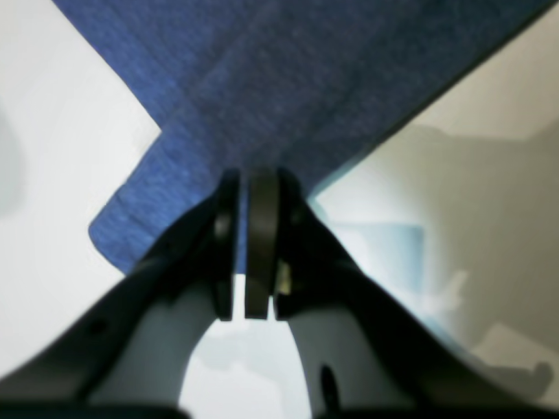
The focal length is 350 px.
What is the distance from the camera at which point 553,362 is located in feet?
0.474

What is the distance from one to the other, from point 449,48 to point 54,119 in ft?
0.645

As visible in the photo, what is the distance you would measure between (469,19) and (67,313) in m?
0.266

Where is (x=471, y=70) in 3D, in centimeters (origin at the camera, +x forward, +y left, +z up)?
(12.9, -6.8, 4.9)

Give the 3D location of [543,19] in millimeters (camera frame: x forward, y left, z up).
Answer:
(120, -86, 63)

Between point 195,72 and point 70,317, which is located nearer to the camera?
point 195,72

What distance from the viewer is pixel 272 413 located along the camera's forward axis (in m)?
0.194

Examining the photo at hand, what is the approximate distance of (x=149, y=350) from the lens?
6.6 cm

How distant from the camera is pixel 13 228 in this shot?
224mm

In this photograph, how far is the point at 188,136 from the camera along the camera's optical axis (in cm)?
12.3

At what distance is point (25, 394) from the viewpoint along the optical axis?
46 mm

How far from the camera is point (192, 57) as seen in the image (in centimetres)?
15.8

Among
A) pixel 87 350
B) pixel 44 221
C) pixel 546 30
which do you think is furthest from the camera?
pixel 44 221

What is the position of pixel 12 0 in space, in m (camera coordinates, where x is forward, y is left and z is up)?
(0.181, 0.145, 0.114)

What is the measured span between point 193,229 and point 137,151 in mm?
108

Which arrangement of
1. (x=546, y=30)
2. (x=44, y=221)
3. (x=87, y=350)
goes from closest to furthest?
1. (x=87, y=350)
2. (x=546, y=30)
3. (x=44, y=221)

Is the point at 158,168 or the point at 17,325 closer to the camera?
the point at 158,168

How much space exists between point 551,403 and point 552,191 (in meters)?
0.088

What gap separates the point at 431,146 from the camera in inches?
5.48

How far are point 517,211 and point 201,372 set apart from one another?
17.8 centimetres

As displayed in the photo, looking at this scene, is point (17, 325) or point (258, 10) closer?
point (258, 10)

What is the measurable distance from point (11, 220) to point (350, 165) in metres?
0.221

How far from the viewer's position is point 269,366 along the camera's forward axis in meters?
0.187
